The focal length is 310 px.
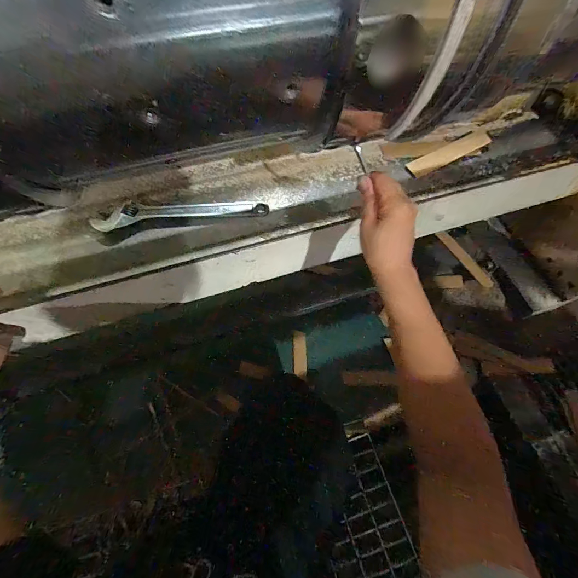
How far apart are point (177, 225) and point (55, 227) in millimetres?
196

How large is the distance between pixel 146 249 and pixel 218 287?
0.132 m

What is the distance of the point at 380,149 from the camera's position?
0.633 meters

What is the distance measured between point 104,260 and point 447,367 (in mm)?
515

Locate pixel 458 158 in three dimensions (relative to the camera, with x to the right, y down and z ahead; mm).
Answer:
(336, -259, 617)

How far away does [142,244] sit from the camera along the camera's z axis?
0.515 m

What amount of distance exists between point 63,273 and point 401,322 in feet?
1.663

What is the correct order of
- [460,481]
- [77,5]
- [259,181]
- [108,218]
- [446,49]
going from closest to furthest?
[77,5] < [446,49] < [460,481] < [108,218] < [259,181]

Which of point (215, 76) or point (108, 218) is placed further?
point (108, 218)

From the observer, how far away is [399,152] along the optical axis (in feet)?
2.061

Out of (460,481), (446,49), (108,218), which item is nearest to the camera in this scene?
(446,49)

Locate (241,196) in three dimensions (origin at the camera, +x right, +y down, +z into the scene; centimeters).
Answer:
(-8.7, -16.9, 56.8)

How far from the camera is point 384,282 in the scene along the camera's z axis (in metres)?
0.350

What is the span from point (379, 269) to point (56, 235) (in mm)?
509

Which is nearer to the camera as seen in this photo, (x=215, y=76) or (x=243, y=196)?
(x=215, y=76)

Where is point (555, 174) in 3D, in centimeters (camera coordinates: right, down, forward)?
(51.9, -22.3, 60.7)

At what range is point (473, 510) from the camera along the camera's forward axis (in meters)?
0.272

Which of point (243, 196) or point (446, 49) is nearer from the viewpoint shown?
point (446, 49)

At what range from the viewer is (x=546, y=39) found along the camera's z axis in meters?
0.624

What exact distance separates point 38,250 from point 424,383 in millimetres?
599

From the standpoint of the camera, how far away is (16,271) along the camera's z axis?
19.58 inches

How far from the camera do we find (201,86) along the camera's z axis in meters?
0.233

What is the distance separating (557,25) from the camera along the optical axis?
60.7 centimetres
